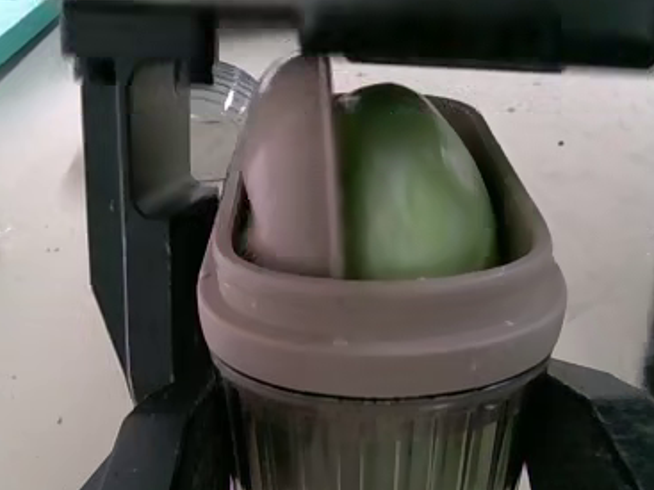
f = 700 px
[request] Check if pixel 148,70 is closer to camera than pixel 606,469.
[reply] No
[request] how far away is the green soap bar at 423,187 from the camera in this shot
Roughly is fine.
[reply] 7 cm or so.
[request] Pixel 490,246: more than 20 cm from the lens or not?
[reply] No
[request] I'd like to know the distance between the green soap bar at 423,187 and pixel 130,202. Roughly is fine.
[reply] That's roughly 4 cm.
